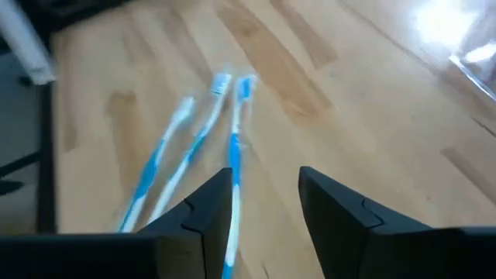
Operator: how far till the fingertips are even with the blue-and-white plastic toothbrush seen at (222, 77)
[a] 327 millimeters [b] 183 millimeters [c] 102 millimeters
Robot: b
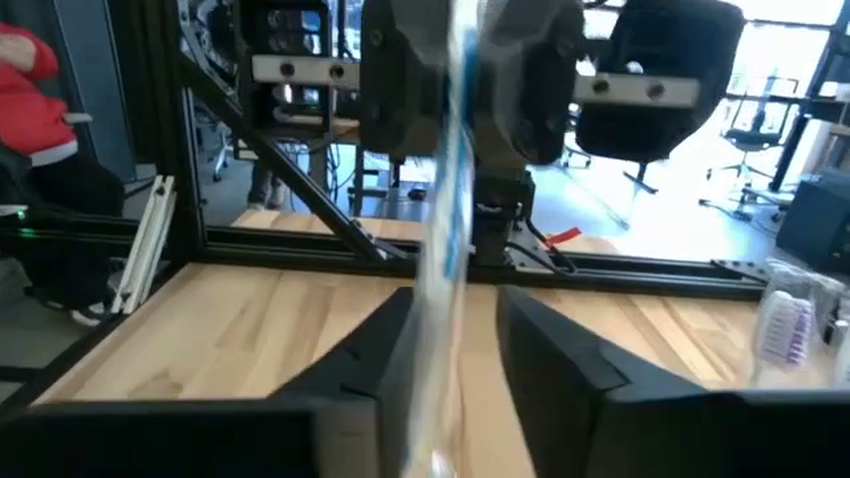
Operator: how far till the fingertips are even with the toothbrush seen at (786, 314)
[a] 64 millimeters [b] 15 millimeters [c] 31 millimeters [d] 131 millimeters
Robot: a
